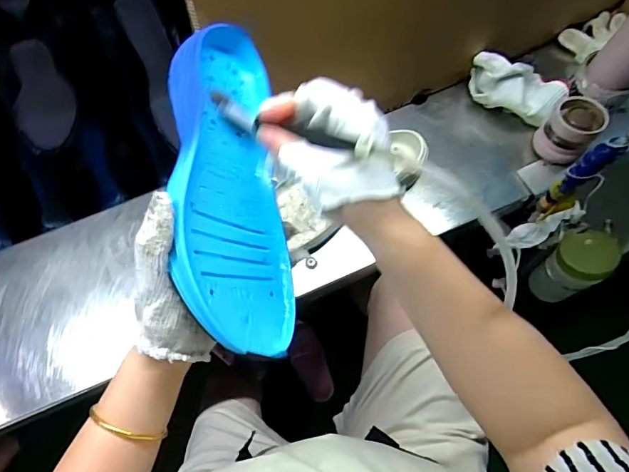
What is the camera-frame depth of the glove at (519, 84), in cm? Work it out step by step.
Opposite edges: (472, 59), (567, 96)
True span parallel to the image plane: about 14.9 cm
Span in pixels = sqrt((567 - 472)^2 + (96 - 59)^2) = 102 px
Focal length: about 440 px
Distance from the camera = focal length * true span / span in pixels = 440 * 14.9 / 102 = 64.3 cm
